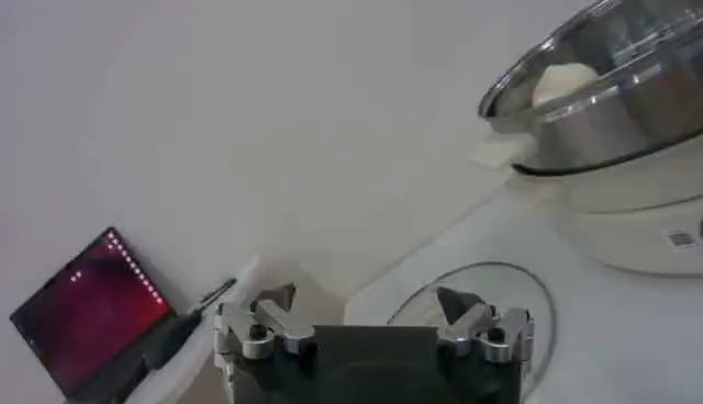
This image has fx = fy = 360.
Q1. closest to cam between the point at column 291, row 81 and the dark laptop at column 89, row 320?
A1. The point at column 291, row 81.

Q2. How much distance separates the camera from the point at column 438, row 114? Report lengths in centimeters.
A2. About 67 cm.

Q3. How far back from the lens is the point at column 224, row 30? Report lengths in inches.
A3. About 25 in.

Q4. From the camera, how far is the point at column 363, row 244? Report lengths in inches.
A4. About 30 in.

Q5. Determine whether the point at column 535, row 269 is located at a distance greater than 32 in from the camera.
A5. Nope.

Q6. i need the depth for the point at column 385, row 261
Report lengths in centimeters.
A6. About 78 cm.

